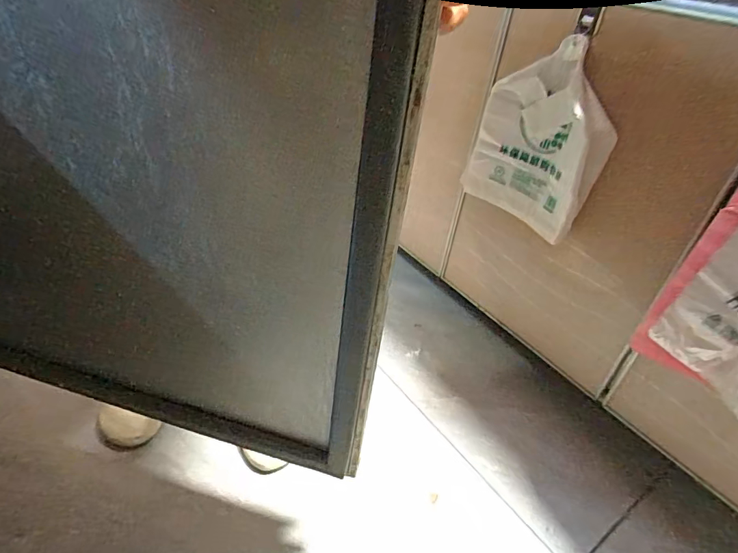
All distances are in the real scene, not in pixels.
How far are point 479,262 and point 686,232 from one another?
399 mm

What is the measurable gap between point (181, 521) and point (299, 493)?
6.91 inches

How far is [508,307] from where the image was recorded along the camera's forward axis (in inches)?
36.40

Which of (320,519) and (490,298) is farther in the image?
(490,298)

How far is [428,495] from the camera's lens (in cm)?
73.6

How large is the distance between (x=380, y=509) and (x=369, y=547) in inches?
2.27

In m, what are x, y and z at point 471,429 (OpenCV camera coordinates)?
(0.197, 0.295, 0.877)

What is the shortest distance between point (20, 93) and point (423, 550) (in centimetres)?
72.3

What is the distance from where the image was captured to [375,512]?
0.71 m

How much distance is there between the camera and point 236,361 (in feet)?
1.61

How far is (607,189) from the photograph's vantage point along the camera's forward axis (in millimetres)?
722

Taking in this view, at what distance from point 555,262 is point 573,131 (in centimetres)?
24.8

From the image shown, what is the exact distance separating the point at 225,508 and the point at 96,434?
258 mm

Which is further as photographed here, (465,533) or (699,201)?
(465,533)

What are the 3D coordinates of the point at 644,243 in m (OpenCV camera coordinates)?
(0.416, -0.051, 0.688)

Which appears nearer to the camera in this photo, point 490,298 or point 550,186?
point 550,186

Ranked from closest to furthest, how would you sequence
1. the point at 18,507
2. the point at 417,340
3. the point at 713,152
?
the point at 713,152
the point at 18,507
the point at 417,340

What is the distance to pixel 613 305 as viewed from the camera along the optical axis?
75.4cm

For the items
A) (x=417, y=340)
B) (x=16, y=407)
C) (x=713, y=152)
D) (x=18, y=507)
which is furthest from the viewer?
(x=417, y=340)

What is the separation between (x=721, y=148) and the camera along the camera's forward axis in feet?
1.88

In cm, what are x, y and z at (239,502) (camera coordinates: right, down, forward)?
(-19.6, 34.3, 69.0)

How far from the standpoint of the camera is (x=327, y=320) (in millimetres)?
429

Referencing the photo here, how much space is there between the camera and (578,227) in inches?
30.66
